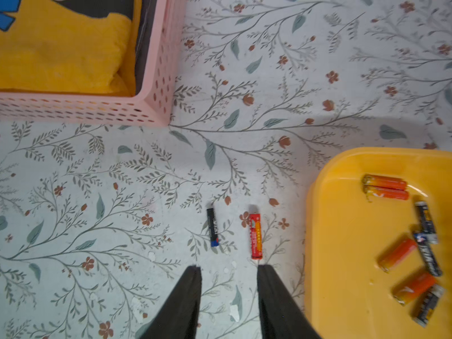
Would the gripper still be short of the black battery at (421, 206) after advancing 6cm in the direction it points?
Answer:
Yes.
Left or right of the claw is the black battery at (421, 206)?
Answer:
Pretty sure it's right.
How far does the hand need to go straight ahead to be even with the red-orange battery at (381, 192)?
Answer:
Close to 11.9cm.
How should I move — left/right, up/down — so the gripper aims at the orange battery at (408, 292)?
Answer:
Shift 18.1cm to the right and 10.9cm down.
How far laterally do the gripper fingers have to travel to be aligned with the red-orange battery at (381, 192)?
Answer:
Maybe 16.9cm to the right.
